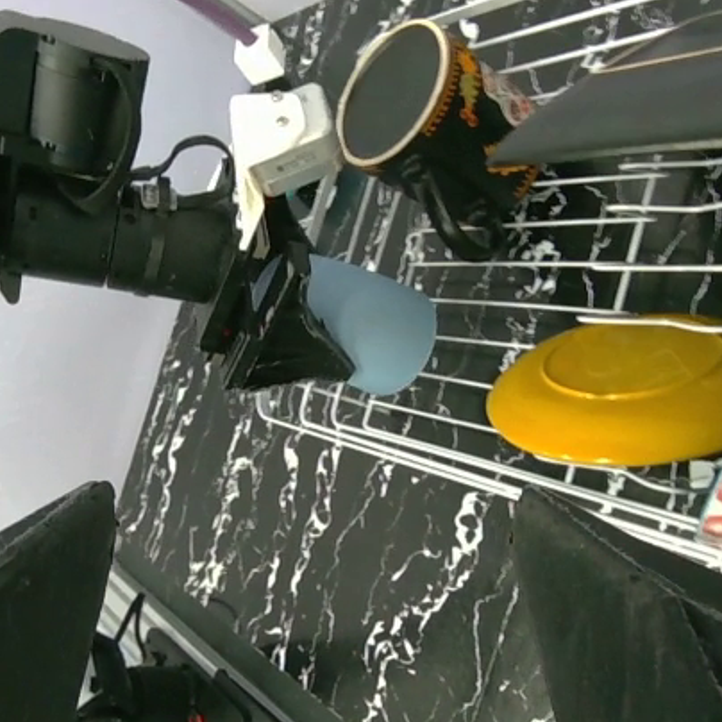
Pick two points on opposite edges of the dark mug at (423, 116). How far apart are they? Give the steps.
Real span ≈ 15.0 cm
Opposite edges: (360, 63), (521, 199)
Apparent span = sqrt((521 - 360)^2 + (199 - 63)^2) = 211 px
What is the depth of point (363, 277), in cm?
43.8
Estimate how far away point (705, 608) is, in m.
0.080
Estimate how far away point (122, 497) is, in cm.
91.2
